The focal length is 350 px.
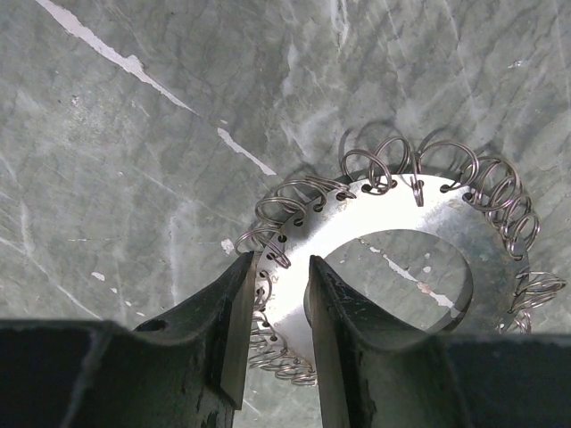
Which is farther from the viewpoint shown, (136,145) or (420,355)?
(136,145)

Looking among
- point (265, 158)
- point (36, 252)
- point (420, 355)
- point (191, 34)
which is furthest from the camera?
point (36, 252)

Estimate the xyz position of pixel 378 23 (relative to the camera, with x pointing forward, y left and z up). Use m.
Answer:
(0.126, -0.034, 0.070)

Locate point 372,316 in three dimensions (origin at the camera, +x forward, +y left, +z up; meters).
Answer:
(0.083, -0.021, -0.024)

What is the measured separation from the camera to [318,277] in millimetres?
115

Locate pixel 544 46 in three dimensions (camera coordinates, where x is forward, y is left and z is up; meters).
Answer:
(0.130, -0.098, 0.064)

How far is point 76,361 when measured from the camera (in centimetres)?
3.2

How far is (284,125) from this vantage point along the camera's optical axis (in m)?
0.143

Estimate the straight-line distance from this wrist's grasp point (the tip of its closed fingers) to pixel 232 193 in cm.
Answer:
3.9

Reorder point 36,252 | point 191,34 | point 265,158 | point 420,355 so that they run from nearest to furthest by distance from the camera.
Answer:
point 420,355 → point 191,34 → point 265,158 → point 36,252

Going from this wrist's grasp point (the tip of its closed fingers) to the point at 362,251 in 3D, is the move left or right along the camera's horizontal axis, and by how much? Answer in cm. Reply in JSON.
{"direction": "right", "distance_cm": 3.7}

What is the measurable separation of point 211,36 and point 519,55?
0.117 metres

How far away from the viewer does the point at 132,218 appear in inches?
6.42

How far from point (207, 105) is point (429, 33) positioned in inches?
3.48

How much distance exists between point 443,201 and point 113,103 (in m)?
0.148

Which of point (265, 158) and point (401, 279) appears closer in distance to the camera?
point (265, 158)

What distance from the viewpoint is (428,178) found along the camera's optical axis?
0.155m

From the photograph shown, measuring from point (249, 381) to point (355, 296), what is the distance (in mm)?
153

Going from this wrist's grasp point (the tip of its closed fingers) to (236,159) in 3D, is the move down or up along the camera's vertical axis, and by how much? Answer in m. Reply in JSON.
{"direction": "up", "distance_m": 0.043}

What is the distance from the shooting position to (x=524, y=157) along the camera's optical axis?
0.151 meters

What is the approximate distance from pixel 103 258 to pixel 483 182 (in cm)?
18.5

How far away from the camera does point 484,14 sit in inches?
4.93

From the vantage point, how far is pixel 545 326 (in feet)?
0.656

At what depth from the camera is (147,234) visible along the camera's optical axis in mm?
168

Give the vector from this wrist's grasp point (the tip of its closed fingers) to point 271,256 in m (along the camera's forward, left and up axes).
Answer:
(0.022, 0.008, -0.001)

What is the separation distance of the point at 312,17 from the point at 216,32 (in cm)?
3.5

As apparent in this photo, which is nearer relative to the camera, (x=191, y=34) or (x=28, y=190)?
(x=191, y=34)
